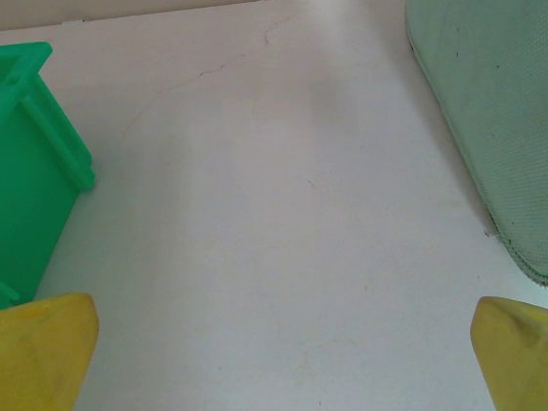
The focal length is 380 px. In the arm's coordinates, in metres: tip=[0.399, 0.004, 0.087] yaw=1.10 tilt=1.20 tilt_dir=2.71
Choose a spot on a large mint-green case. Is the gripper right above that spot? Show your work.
Large mint-green case: pixel (515, 99)
Spot straight below the gripper: (300, 391)
Offset right in the image ≈ 0.098 m
Offset up in the image ≈ 0.099 m
Image right, in the arm's axes = (cos(yaw), sin(yaw)) = (cos(1.10), sin(1.10)) = (0.454, 0.891)
Image up, in the arm's axes = (-sin(yaw), cos(yaw)) = (-0.891, 0.454)
Move = offset right * image right + offset up * image up = 0.098 * (0.454, 0.891) + 0.099 * (-0.891, 0.454) = (-0.044, 0.132) m
New position = tip + move = (0.399, 0.004) + (-0.044, 0.132) = (0.355, 0.136) m
Length of the move = sqrt((-0.044)^2 + 0.132^2) = 0.139 m
Lined up (within 0.02 m)? 0.139 >= 0.02, so no
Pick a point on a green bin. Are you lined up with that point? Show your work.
Green bin: pixel (15, 168)
Spot straight below the gripper: (300, 391)
Offset right in the image ≈ -0.124 m
Offset up in the image ≈ 0.077 m
Image right, in the arm's axes = (cos(yaw), sin(yaw)) = (cos(1.10), sin(1.10)) = (0.454, 0.891)
Image up, in the arm's axes = (-sin(yaw), cos(yaw)) = (-0.891, 0.454)
Move = offset right * image right + offset up * image up = -0.124 * (0.454, 0.891) + 0.077 * (-0.891, 0.454) = (-0.125, -0.076) m
New position = tip + move = (0.399, 0.004) + (-0.125, -0.076) = (0.274, -0.072) m
Length of the move = sqrt((-0.125)^2 + (-0.076)^2) = 0.146 m
Lined up (within 0.02 m)? 0.146 >= 0.02, so no
